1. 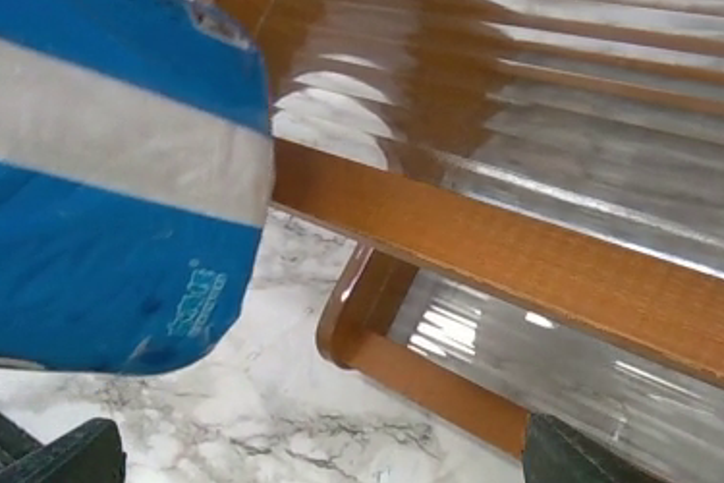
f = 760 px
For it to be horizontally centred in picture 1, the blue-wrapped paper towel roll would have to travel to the right.
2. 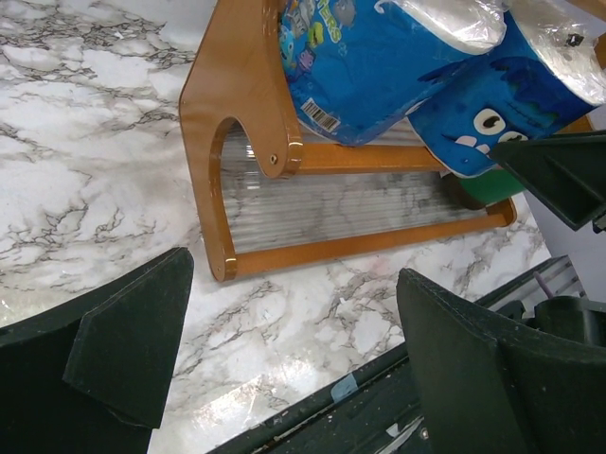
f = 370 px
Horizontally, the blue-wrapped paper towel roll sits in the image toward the right.
